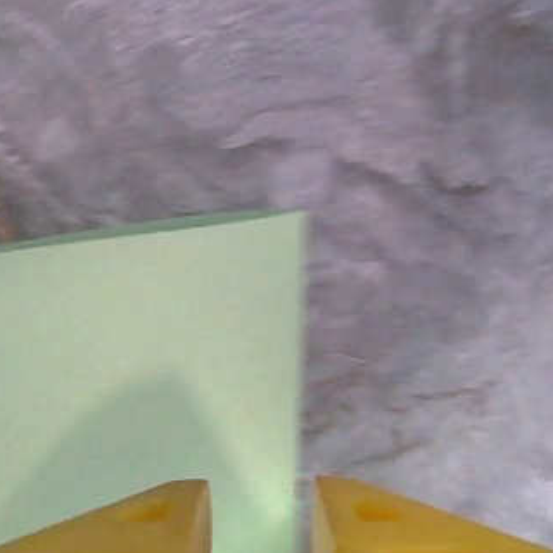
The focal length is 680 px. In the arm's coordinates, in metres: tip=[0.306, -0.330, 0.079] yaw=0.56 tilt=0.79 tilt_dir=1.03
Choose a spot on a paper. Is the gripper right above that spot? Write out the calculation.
Paper: pixel (68, 363)
Spot straight below the gripper: (56, 404)
Offset right in the image ≈ 0.003 m
Offset up in the image ≈ 0.008 m
Image right, in the arm's axes = (cos(yaw), sin(yaw)) = (cos(0.56), sin(0.56)) = (0.847, 0.531)
Image up, in the arm's axes = (-sin(yaw), cos(yaw)) = (-0.531, 0.847)
Move = offset right × image right + offset up × image up = 0.003 × (0.847, 0.531) + 0.008 × (-0.531, 0.847) = (-0.002, 0.008) m
Target = tip + move = (0.306, -0.330) + (-0.002, 0.008) = (0.304, -0.322) m
Length of the move = √((-0.002)² + 0.008²) = 0.008 m
Lined up (within 0.02 m)? 0.008 < 0.02, so yes
